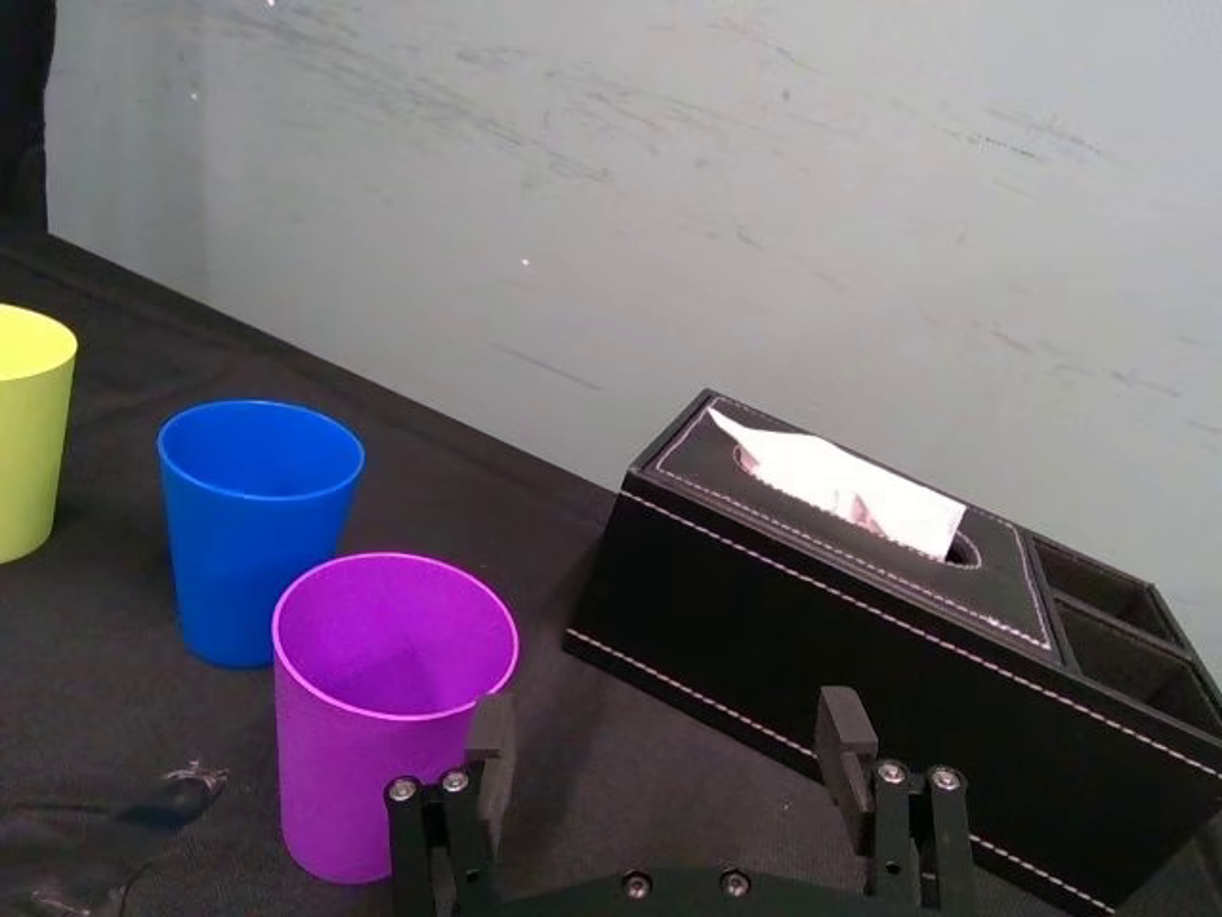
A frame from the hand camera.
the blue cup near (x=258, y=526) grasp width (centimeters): 5.4
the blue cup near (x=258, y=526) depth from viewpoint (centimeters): 23.2
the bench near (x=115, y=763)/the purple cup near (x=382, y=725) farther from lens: bench
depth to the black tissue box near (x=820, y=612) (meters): 0.282
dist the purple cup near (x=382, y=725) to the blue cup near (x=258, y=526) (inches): 3.6
